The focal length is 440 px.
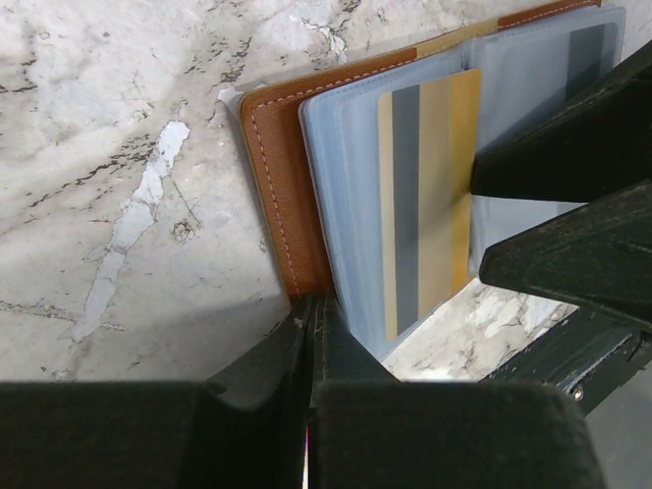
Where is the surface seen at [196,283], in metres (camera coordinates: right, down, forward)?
(-0.038, 0.012, 0.130)

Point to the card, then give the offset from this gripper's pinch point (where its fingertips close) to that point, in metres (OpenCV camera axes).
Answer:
(429,194), offset (0.040, -0.038, 0.002)

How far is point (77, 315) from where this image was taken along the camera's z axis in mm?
116

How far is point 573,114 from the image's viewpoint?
0.144 metres

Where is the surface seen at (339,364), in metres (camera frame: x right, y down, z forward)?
(0.003, 0.023, 0.086)

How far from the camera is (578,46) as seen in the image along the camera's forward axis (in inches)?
6.23

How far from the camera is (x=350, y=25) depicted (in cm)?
12.7

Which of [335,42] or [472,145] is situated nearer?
[335,42]

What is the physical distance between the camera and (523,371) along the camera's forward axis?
0.863 feet

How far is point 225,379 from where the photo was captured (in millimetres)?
78

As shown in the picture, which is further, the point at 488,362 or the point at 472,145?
the point at 488,362

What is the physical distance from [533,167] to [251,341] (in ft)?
0.382

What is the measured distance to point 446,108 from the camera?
0.465 ft

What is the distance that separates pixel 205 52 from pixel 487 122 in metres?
0.098

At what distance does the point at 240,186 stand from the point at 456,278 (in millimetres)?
100

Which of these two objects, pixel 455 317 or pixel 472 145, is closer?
pixel 472 145

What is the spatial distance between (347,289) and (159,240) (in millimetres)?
60

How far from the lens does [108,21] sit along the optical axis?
0.097 m
